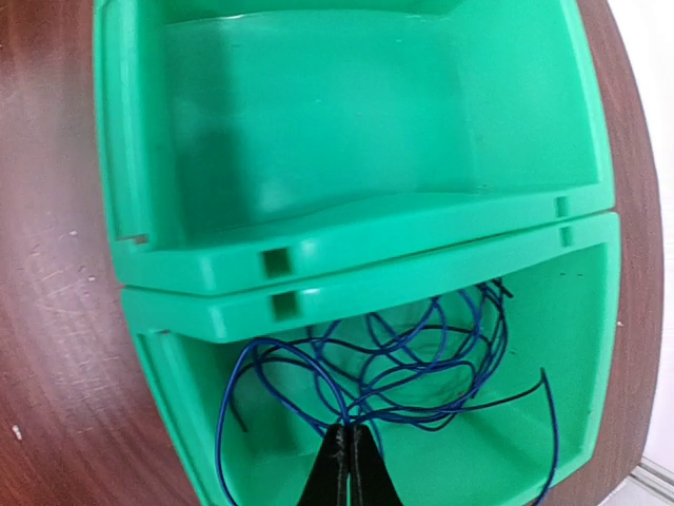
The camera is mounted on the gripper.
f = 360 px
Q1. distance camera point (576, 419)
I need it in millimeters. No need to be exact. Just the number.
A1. 124

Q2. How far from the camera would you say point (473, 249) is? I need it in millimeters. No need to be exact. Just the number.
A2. 89

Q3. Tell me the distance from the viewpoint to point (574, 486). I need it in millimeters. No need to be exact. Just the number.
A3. 252

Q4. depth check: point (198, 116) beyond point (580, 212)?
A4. yes

